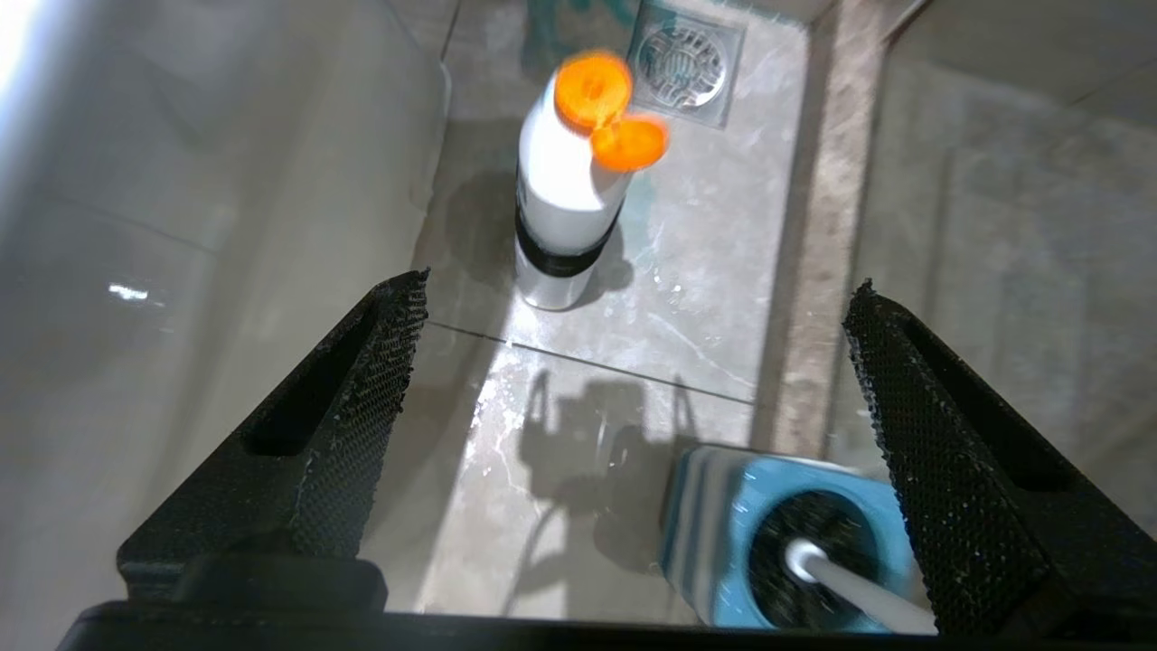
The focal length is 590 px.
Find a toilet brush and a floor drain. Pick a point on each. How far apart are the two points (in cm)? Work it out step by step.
Toilet brush: pixel (858, 587), depth ≈ 27.1 cm
Floor drain: pixel (688, 61), depth ≈ 54.7 cm
Difference across the image ≈ 36.9 cm
Depth difference = 54.7 − 27.1 = 27.6 cm
Distance = √(difference across the image² + depth difference²) = √(36.9² + 27.6²) = 46.1 cm
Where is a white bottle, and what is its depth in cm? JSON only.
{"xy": [565, 209], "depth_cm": 29.6}
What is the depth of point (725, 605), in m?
0.310
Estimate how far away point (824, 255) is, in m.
0.465
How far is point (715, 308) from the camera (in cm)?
50.4
